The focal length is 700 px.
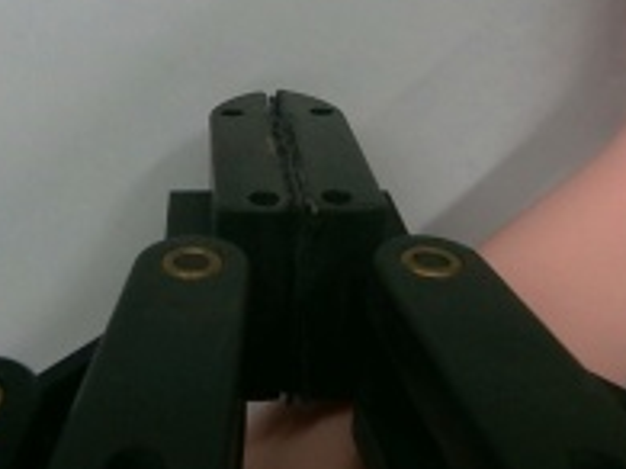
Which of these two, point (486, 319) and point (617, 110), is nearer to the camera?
point (486, 319)

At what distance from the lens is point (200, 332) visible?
6.8cm

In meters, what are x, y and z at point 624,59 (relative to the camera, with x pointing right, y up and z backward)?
(0.042, 0.024, -0.099)

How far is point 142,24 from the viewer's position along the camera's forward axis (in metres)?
0.119

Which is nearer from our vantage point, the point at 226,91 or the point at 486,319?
the point at 486,319

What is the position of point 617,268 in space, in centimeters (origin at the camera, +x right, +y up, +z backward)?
(4.0, -0.4, -9.8)

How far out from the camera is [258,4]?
11.8cm

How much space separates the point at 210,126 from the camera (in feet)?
0.353

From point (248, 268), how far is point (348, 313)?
0.054 feet

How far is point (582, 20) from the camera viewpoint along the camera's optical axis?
0.114m

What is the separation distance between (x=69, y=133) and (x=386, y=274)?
6.7cm

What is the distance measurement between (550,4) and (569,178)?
34 millimetres

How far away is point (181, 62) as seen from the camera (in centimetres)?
11.7

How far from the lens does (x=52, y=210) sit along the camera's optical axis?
0.375 feet

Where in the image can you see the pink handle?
(585, 265)

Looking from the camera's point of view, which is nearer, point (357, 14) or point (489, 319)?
point (489, 319)

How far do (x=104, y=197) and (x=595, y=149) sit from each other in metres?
0.075

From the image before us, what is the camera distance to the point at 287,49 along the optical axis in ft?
0.382
